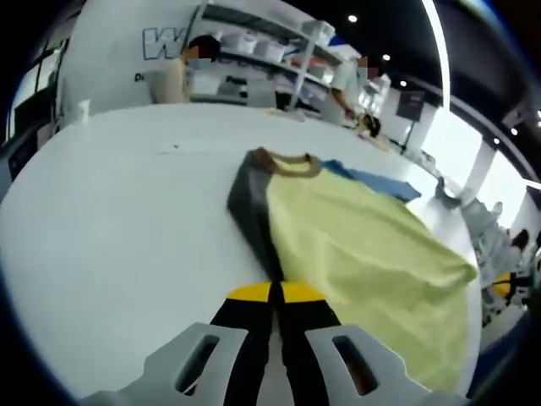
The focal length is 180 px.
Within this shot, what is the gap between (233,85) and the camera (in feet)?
7.087

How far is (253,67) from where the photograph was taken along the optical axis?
213.5cm

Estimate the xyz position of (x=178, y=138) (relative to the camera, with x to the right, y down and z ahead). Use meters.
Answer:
(-0.194, -0.131, 0.311)

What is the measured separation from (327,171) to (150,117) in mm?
522

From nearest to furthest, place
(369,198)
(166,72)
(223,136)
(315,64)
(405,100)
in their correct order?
(369,198) → (223,136) → (166,72) → (405,100) → (315,64)

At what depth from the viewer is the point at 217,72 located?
6.276 ft

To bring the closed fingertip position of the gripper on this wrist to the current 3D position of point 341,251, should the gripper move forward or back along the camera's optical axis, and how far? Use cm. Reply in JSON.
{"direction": "forward", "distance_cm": 4.0}

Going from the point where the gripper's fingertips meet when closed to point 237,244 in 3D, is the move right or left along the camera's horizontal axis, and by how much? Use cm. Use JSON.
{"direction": "left", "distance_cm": 2.9}

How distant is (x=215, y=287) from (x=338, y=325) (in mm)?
87

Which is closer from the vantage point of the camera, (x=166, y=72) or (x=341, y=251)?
(x=341, y=251)

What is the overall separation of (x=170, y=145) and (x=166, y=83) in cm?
94.8

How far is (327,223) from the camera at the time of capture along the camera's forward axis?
0.203 m

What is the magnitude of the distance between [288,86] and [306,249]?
123.07 inches

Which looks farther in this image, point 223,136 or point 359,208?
point 223,136

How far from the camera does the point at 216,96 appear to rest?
1695mm

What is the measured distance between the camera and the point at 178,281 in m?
0.107

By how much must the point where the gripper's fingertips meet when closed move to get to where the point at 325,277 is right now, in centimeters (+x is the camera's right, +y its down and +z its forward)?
(4.6, 1.2, 1.4)

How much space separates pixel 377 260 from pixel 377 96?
202.81 inches

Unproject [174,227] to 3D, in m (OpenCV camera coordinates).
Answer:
(-0.090, 0.023, 0.144)

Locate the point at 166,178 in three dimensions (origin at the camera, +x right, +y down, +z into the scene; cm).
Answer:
(-13.8, -3.2, 19.9)

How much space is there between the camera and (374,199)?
29.8cm

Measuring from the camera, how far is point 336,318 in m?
0.065

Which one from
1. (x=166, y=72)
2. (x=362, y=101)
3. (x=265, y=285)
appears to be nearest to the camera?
(x=265, y=285)

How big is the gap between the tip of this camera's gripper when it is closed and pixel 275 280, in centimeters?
1.2

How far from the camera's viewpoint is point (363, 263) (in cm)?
15.3

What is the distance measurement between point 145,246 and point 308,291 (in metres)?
0.129
